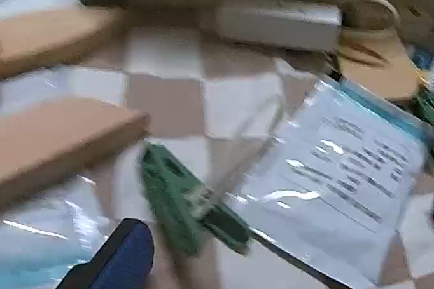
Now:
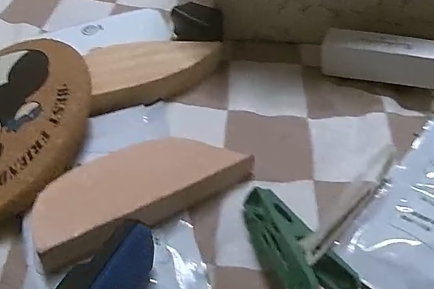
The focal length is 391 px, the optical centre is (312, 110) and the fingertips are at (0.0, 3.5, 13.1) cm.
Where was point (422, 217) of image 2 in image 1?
[313, 171]
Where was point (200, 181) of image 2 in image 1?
[97, 138]
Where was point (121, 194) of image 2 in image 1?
[26, 150]
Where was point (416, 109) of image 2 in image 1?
[309, 71]
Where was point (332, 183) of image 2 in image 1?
[224, 139]
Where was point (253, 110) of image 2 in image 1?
[152, 72]
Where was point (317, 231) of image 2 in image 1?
[209, 185]
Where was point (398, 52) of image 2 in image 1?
[293, 17]
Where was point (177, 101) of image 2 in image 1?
[79, 65]
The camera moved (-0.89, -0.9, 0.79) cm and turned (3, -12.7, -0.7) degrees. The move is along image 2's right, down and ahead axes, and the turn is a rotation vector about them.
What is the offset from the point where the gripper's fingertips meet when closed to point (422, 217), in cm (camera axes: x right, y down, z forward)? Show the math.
Match in image 1: (313, 171)
Lens distortion: too large to triangulate
Depth ~ 14.7 cm
Right of the camera ~ 4.4 cm
Down from the camera ~ 4.3 cm
Offset = (right, down, depth) - fingertips = (4.4, 4.3, 14.7) - (0.0, 3.5, 13.1) = (4.4, 0.8, 1.6) cm
Between the fingers? maybe
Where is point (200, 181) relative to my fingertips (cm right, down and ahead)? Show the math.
Match in image 1: (97, 138)
Lens distortion: large, but it has little effect on this depth
Without the rotation = (97, 138) rotated by (-3, 12.7, 0.7) degrees = (198, 153)
Disparity in y = 153 - 181 = -28 px
Pixels from centre = 153 - 110 = 43 px
Depth = (focal length * move down - pixels from centre * move ahead) / disparity = (391 * (-0.9) - 43 * 0.79) / (-28) = (-351.9 - 33.97) / (-28) = -385.87 / (-28) = 13.8 cm
Right of the camera ~ -4.1 cm
Down from the camera ~ 2.6 cm
Offset = (right, down, depth) - fingertips = (-4.1, 2.6, 13.8) - (0.0, 3.5, 13.1) = (-4.1, -0.9, 0.7) cm
Between the fingers? maybe
